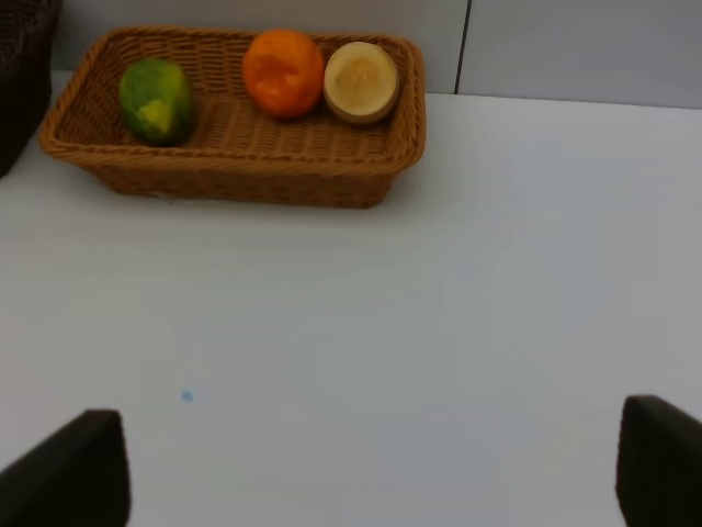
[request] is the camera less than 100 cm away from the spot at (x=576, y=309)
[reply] yep
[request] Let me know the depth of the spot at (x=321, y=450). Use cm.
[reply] Looks like 39.8 cm.
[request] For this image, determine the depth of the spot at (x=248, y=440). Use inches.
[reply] The camera is 15.9 in from the spot at (x=248, y=440).
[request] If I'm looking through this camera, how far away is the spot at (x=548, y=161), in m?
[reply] Roughly 0.579 m.
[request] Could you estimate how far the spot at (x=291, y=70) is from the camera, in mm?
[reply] Around 567 mm.
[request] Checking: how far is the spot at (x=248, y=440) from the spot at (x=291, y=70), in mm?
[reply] roughly 319 mm
